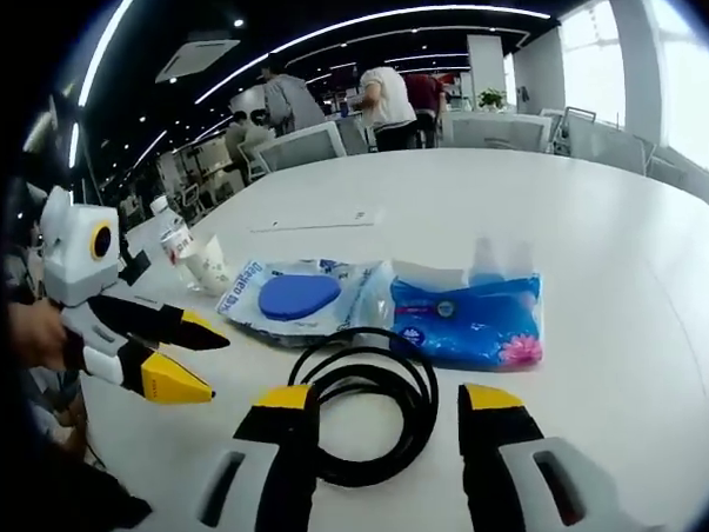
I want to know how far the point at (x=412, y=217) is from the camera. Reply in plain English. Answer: The scene depth at the point at (x=412, y=217) is 41.2 centimeters.
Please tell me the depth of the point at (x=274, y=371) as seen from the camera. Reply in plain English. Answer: The distance between the lens and the point at (x=274, y=371) is 22.8 centimeters.
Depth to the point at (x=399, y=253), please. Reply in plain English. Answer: From the lens, the point at (x=399, y=253) is about 33.6 centimeters away.
